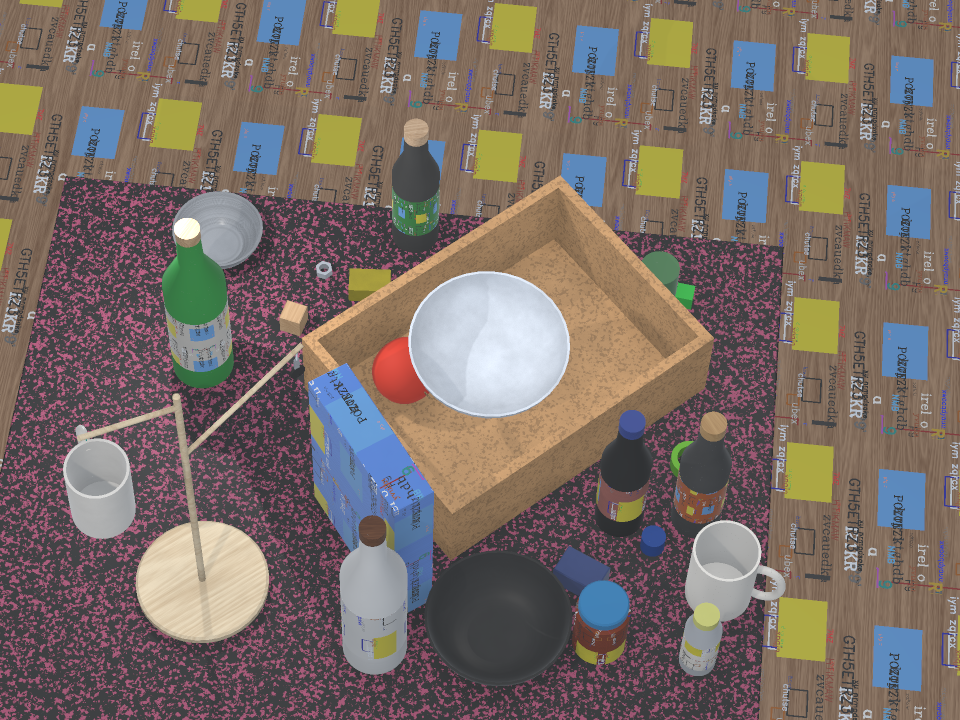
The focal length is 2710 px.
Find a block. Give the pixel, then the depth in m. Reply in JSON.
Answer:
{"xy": [366, 282], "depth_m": 3.433}

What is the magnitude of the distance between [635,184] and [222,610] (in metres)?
1.44

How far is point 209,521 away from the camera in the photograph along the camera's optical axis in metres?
3.27

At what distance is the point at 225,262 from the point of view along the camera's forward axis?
346.8 cm

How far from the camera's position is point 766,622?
4.01 meters

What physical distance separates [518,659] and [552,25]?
165.4 centimetres

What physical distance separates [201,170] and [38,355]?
105.1cm

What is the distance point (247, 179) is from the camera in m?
4.39

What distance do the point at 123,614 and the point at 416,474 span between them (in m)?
0.44

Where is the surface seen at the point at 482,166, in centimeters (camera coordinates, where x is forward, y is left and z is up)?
(441.5, -0.4, 31.5)

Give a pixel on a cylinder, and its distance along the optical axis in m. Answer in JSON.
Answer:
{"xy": [652, 540], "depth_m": 3.254}

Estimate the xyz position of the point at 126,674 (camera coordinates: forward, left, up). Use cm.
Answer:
(317.6, 41.4, -36.8)

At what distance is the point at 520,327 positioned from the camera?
3351 millimetres

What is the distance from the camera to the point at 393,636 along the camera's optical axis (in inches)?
122.49

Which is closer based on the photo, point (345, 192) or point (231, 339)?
point (231, 339)

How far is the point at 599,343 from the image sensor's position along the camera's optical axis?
11.225 feet

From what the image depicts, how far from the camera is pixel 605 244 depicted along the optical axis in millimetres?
3375

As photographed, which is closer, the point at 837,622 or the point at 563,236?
the point at 563,236

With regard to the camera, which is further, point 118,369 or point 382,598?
point 118,369
